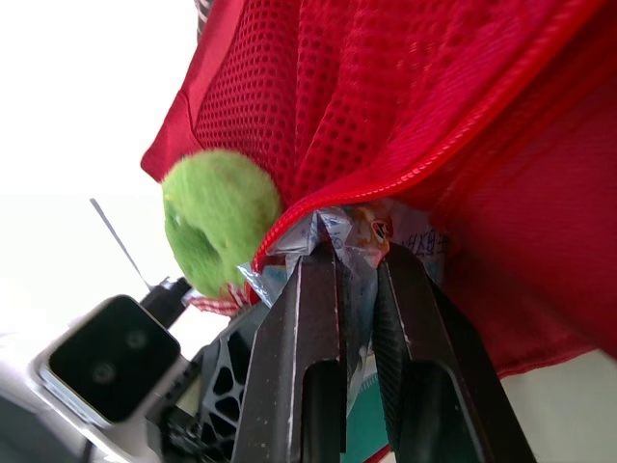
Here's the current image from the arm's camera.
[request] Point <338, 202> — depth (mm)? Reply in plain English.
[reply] Depth: 76 millimeters.
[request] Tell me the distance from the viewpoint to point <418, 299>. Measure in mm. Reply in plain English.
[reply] About 68 millimeters.
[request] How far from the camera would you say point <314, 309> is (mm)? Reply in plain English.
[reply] Looks like 65 millimeters.
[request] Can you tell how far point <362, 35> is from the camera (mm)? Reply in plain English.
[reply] 92 millimeters.
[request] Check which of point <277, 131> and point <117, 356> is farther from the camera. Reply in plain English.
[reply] Point <117, 356> is the farther one.
